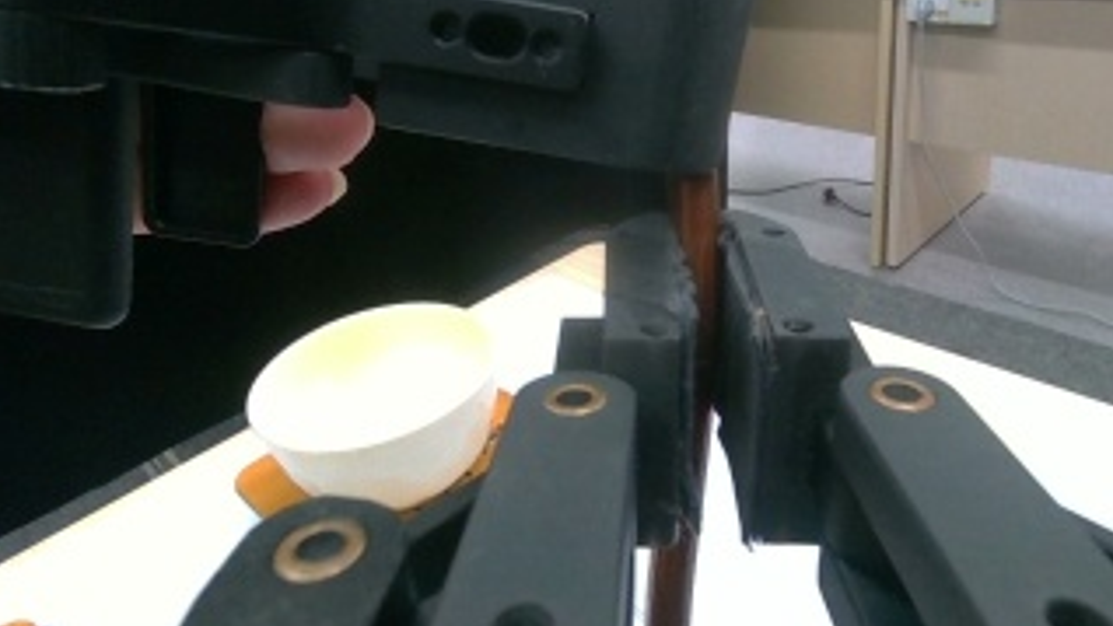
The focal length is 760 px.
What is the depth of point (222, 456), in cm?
43.6
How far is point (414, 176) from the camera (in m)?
1.14
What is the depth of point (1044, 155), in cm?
150.2
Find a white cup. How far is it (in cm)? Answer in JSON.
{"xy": [372, 400], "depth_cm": 42.9}
